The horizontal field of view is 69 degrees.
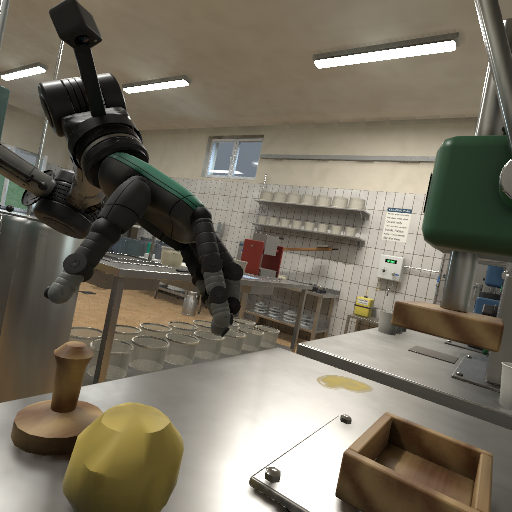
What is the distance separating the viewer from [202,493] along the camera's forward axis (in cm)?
27.8

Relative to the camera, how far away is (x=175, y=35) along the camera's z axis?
3.823m

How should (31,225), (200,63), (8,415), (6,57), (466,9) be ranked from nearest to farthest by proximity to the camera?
(8,415) < (31,225) < (466,9) < (200,63) < (6,57)

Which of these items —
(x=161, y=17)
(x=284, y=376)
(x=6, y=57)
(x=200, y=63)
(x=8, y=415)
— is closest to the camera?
(x=8, y=415)

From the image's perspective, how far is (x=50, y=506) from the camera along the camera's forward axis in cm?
23.7

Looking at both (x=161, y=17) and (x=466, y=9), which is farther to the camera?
(x=161, y=17)

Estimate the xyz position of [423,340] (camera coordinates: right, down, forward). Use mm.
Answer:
(594, 299, 1310)

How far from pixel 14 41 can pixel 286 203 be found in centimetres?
406.6

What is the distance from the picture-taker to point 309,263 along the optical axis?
5.250m

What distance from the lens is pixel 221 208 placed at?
6.254 metres

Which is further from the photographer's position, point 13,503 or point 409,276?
point 409,276

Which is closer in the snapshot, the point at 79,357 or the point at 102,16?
the point at 79,357

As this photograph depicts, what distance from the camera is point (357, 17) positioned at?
3.017 m

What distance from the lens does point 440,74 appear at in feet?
11.750

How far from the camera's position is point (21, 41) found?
466.7cm

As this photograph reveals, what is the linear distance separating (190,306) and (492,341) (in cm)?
512.0

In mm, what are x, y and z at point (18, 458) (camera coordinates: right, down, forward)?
(-177, 151, 276)

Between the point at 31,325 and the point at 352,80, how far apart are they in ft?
12.759

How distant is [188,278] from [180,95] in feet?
13.815

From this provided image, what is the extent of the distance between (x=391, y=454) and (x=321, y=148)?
5337mm

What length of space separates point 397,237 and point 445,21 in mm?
2386

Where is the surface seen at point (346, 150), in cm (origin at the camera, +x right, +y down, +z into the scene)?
(125.4, -146.2, 512.3)

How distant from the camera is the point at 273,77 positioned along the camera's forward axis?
4301 mm
